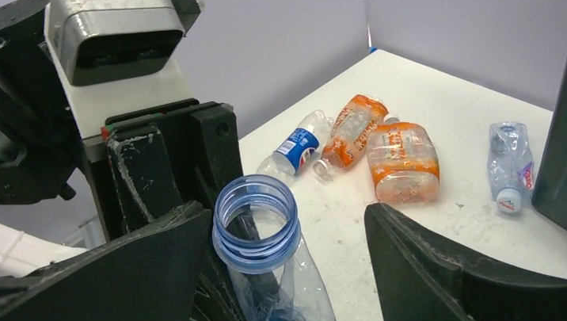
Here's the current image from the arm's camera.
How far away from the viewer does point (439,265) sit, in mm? Roughly 81mm from the viewpoint.
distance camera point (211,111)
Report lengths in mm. I'd estimate 180mm.
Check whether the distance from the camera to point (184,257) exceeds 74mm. yes
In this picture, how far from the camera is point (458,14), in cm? 66.9cm or so.
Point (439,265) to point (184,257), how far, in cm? roughly 8.7cm
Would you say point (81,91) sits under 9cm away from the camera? no
